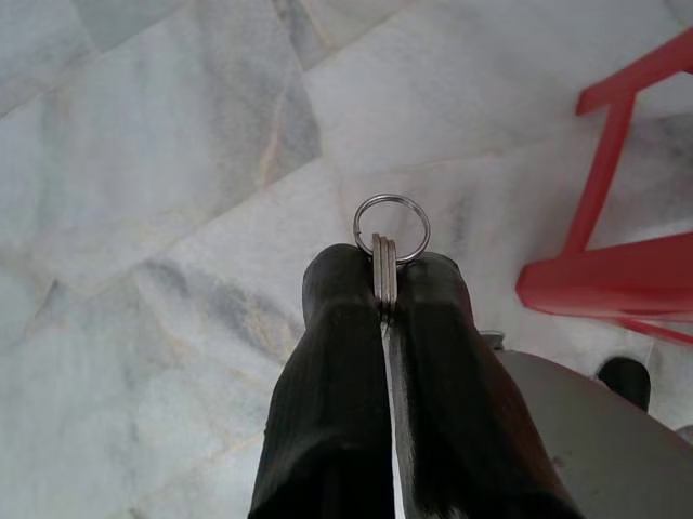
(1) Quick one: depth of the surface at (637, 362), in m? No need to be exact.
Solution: 0.61m
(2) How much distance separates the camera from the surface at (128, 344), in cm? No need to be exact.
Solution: 69cm
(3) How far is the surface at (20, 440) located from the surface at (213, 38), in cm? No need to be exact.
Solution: 71cm
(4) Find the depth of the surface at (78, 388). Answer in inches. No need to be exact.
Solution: 27in
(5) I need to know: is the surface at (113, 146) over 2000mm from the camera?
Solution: no
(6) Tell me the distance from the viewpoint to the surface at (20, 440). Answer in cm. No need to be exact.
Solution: 70cm
